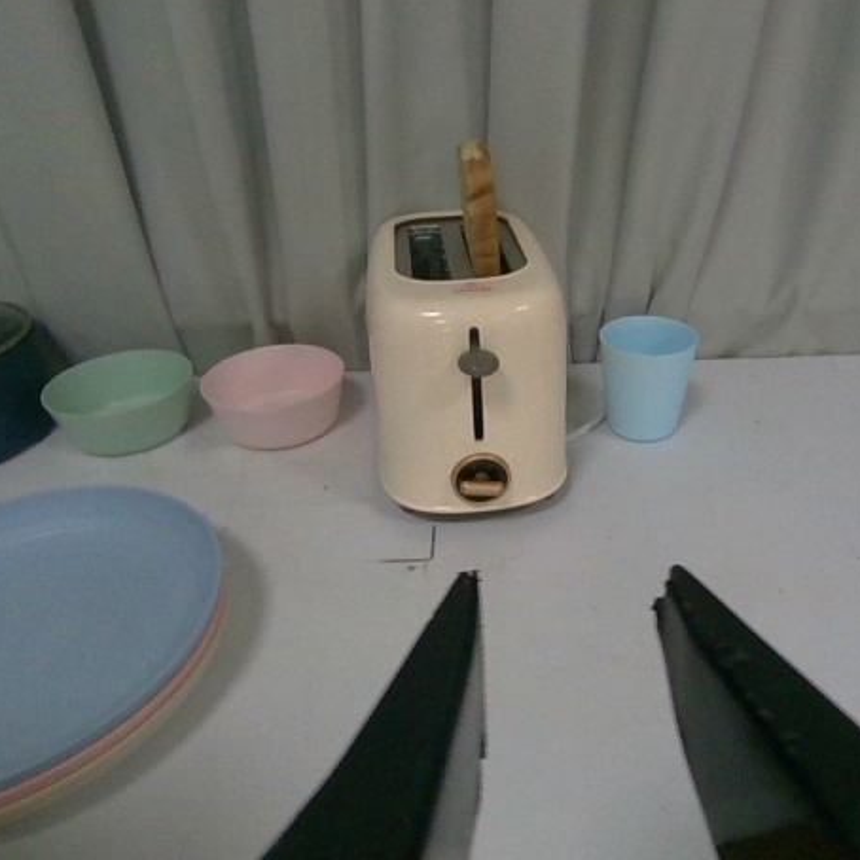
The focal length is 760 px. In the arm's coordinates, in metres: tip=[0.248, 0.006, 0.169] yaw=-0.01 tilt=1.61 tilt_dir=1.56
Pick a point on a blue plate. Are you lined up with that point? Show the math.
Blue plate: at (21, 633)
Spot straight below the gripper: below the picture
Gap right in the picture ≈ -0.279 m
Gap up in the picture ≈ 0.245 m
Picture right, in the arm's axes = (cos(yaw), sin(yaw)) = (cos(-0.01), sin(-0.01)) = (1.000, -0.010)
Picture up, in the arm's axes = (-sin(yaw), cos(yaw)) = (0.010, 1.000)
Move = gap right × picture right + gap up × picture up = -0.279 × (1.000, -0.010) + 0.245 × (0.010, 1.000) = (-0.277, 0.248) m
New position = tip + move = (0.248, 0.006) + (-0.277, 0.248) = (-0.029, 0.254) m
Distance to move = √((-0.277)² + 0.248²) = 0.372 m
Lined up (within 0.02 m)? 0.372 ≥ 0.02, so no
